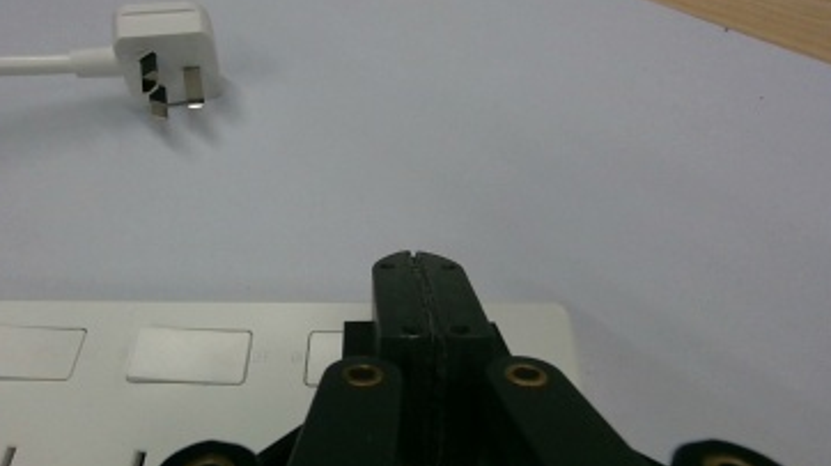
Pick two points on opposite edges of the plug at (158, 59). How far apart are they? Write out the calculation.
Real size ≈ 3.4 cm
Endpoints: (121, 66), (214, 49)
Size in pixels = √((214 - 121)² + (66 - 49)²) = 95 px
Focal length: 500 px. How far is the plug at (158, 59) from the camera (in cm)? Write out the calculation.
Depth = focal length × real size / size in pixels = 500 × 3.4 / 95 = 17.9 cm
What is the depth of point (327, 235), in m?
0.167
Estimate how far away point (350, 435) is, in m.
0.060
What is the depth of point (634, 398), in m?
0.133
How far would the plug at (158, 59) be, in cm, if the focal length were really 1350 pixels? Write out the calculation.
Depth = focal length × real size / size in pixels = 1350 × 3.4 / 95 = 48.3 cm
